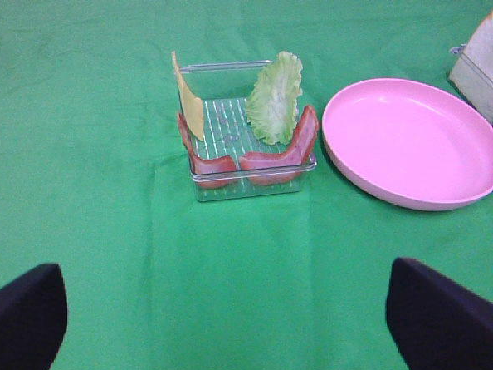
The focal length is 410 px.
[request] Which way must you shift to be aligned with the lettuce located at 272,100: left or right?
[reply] right
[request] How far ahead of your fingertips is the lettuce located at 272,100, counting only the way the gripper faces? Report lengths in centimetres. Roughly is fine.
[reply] 39 centimetres
